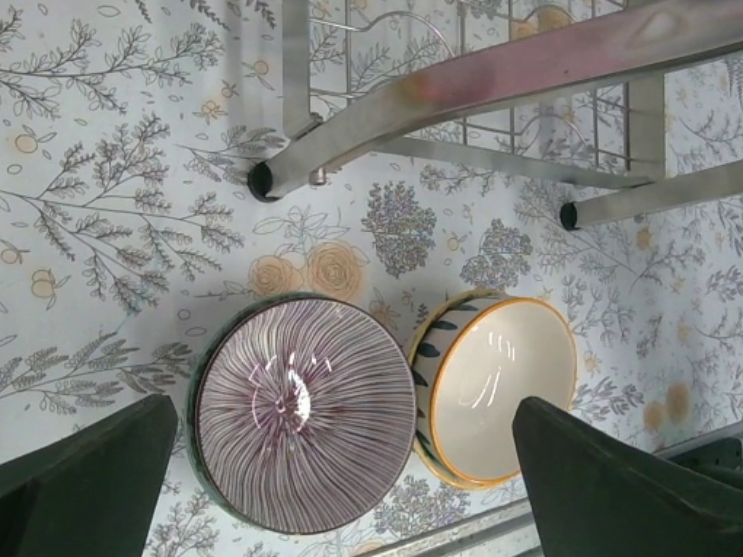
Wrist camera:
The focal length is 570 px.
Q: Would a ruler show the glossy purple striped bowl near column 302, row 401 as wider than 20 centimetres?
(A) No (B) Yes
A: (A)
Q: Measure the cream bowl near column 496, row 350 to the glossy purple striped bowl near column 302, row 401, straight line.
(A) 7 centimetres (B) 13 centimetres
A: (B)
